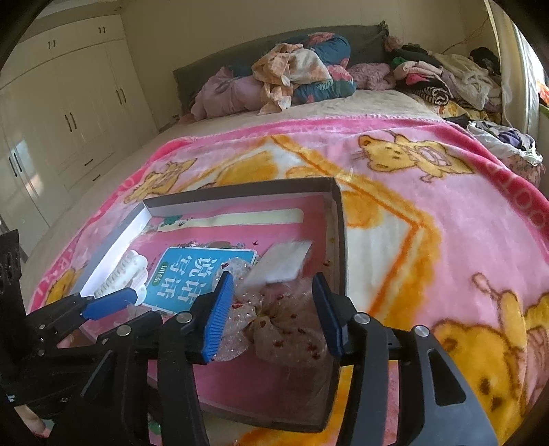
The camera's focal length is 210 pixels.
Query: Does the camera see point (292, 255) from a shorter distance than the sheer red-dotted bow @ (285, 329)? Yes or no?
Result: No
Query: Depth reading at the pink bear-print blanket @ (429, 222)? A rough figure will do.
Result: 7 inches
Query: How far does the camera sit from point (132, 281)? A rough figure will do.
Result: 7 inches
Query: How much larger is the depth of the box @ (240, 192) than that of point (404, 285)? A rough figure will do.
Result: 5 inches
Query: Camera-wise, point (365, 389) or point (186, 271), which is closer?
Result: Point (365, 389)
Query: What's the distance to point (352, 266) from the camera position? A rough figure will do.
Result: 7 inches
